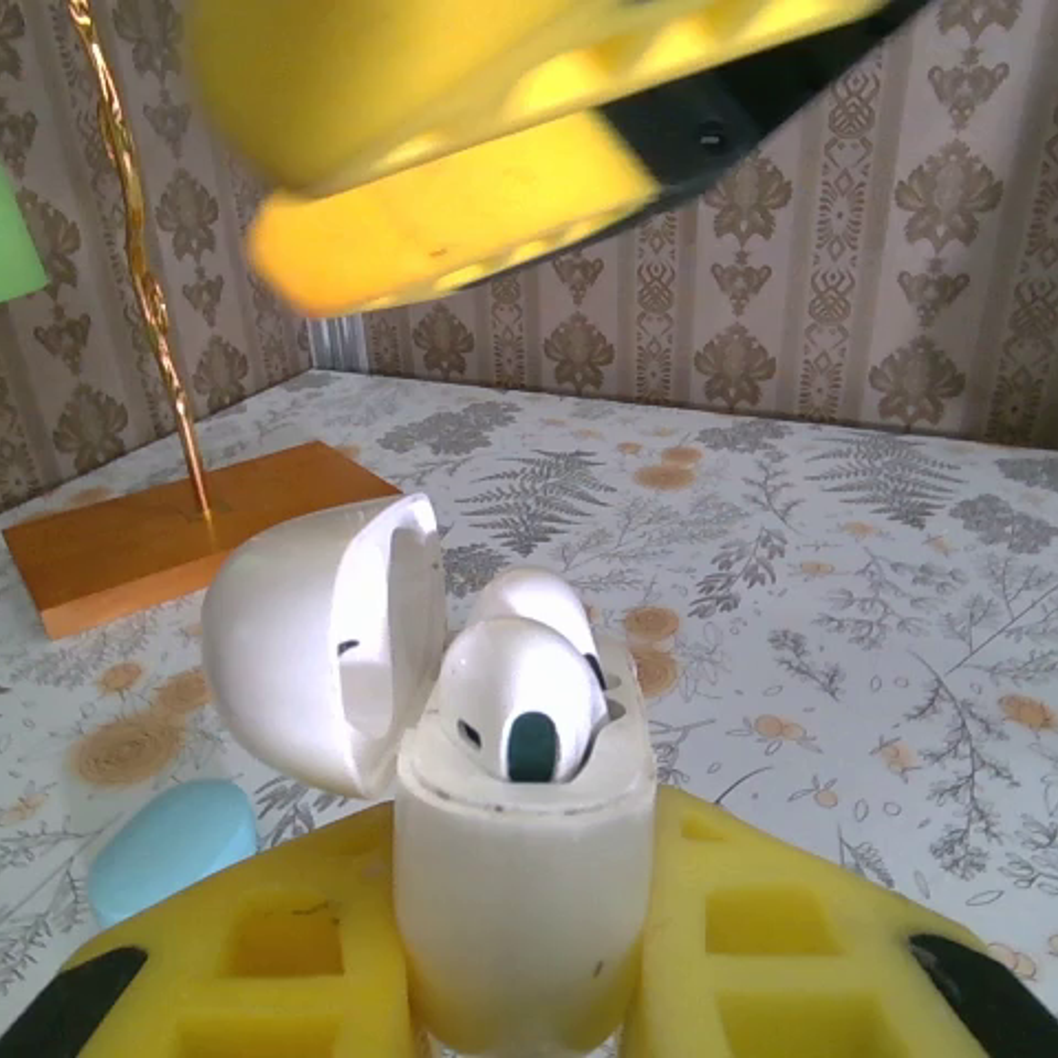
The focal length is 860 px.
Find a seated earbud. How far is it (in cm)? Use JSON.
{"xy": [519, 699], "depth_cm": 6.3}
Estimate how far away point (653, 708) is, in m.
0.367
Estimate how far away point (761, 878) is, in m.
0.070
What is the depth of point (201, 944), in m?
0.062
